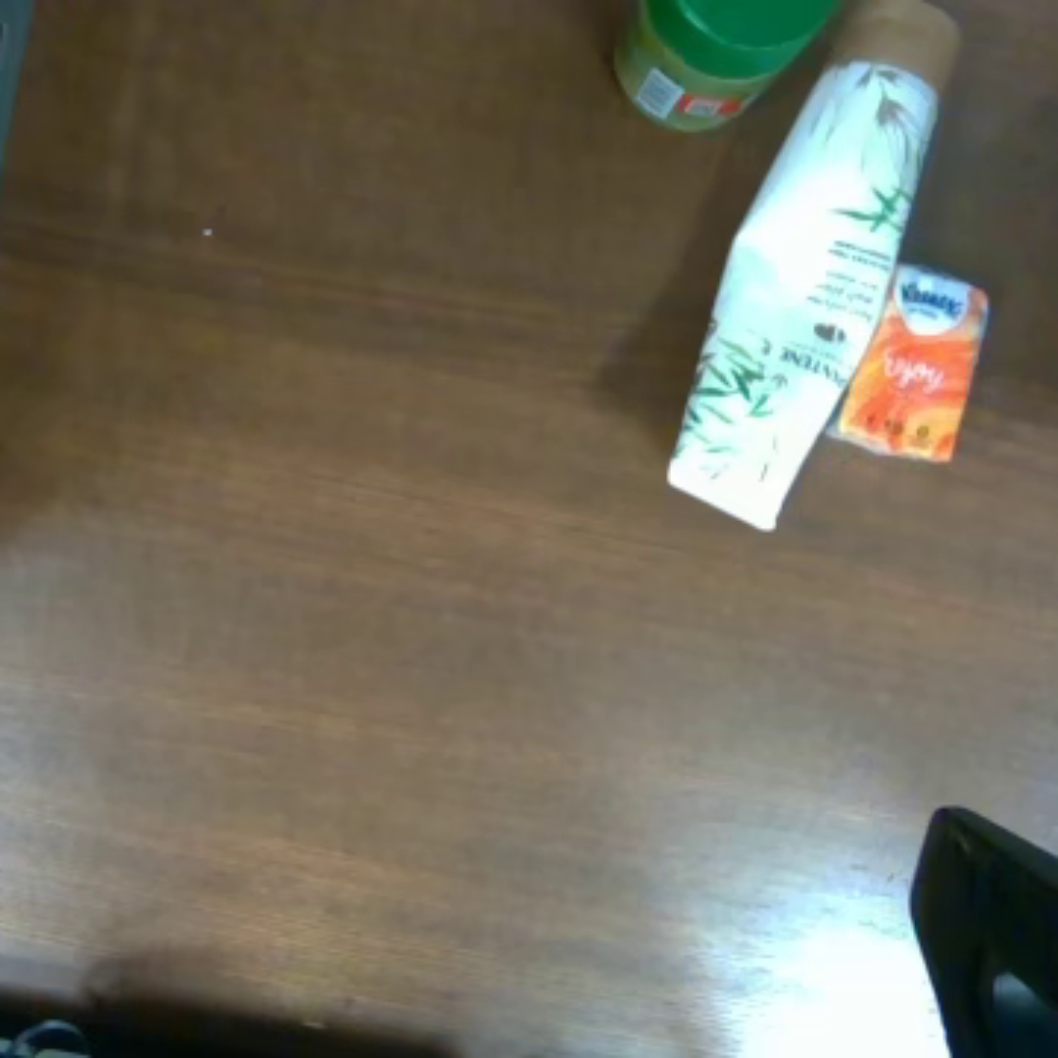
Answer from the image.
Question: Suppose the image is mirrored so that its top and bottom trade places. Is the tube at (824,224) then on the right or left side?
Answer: Right

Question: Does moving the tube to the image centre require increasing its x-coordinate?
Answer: No

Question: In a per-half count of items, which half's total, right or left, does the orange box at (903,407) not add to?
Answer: Left

